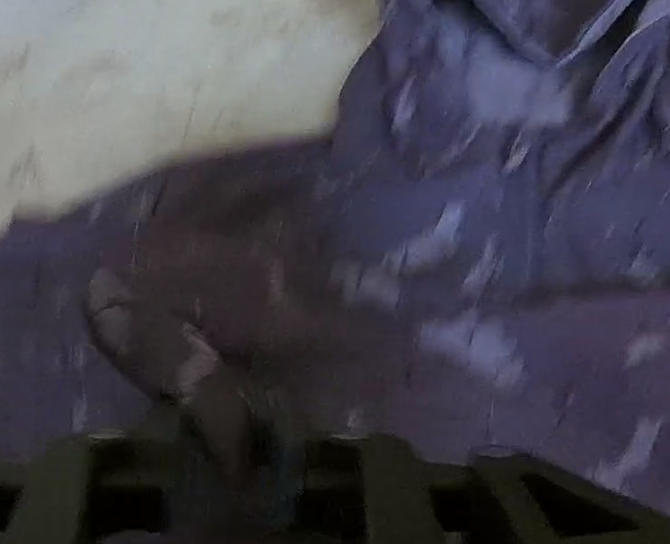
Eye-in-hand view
Q: How far from the camera would you say point (x=467, y=302) is? [cm] Roughly is fine.
A: 22 centimeters
Q: How far back is point (x=524, y=109) relative to point (x=662, y=443), as seen by the camera? [cm] Roughly is fine.
A: 12 centimeters
Q: Camera-to-point (x=326, y=189) range? [cm] Roughly is fine.
A: 28 centimeters
Q: Work out how far point (x=24, y=524) is from the camera's viewpoint. [cm] Roughly is fine.
A: 7 centimeters
Q: distance point (x=524, y=109) and point (x=100, y=478)
[cm] Roughly is fine.
A: 26 centimeters
Q: If you measured from the camera, would point (x=322, y=185) or point (x=100, y=478) be closer?
A: point (x=100, y=478)
Q: So how far is point (x=467, y=302) from point (x=326, y=189)? [cm] Roughly is fine.
A: 9 centimeters
